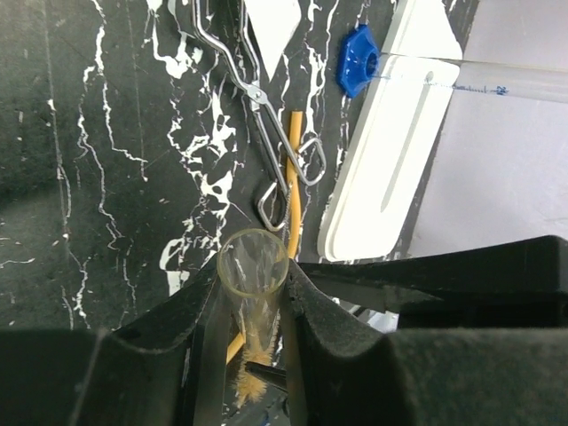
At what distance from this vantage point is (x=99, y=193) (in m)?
0.18

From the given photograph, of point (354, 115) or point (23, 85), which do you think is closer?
point (23, 85)

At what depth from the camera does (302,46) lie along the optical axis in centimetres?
26.6

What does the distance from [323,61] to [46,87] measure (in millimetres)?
203

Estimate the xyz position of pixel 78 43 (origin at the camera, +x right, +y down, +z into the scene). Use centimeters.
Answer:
(-8.2, -6.8, 14.8)

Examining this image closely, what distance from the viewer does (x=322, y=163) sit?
1.071ft

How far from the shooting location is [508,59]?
1.892 feet

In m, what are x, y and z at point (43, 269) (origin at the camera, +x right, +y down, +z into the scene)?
(-0.109, 0.026, 0.166)

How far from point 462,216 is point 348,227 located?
353 millimetres

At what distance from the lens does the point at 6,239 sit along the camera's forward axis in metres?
0.15

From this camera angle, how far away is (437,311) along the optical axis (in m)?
0.17

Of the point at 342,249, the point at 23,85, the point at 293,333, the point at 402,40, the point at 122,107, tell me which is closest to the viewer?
the point at 293,333

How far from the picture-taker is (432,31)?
1.364 ft

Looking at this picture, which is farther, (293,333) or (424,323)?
(424,323)

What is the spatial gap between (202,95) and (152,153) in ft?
0.14

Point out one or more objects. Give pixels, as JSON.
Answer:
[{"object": "glass tube", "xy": [253, 263]}]

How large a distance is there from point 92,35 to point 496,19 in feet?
1.99

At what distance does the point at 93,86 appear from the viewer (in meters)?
0.16
